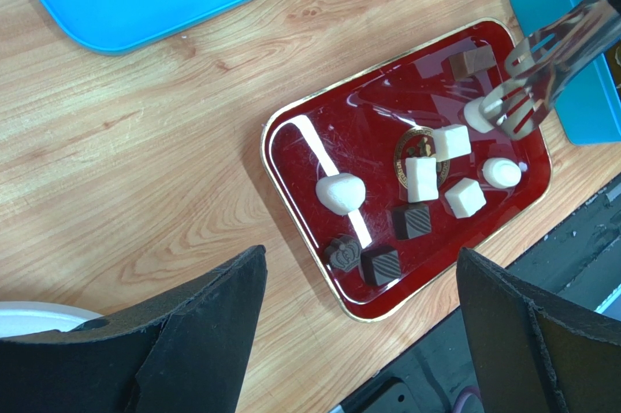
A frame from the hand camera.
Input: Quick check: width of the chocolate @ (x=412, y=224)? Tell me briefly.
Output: The chocolate @ (x=412, y=224) measures 0.029 metres across.
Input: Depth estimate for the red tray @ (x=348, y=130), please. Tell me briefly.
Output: In camera coordinates, the red tray @ (x=348, y=130) has a depth of 0.278 metres.
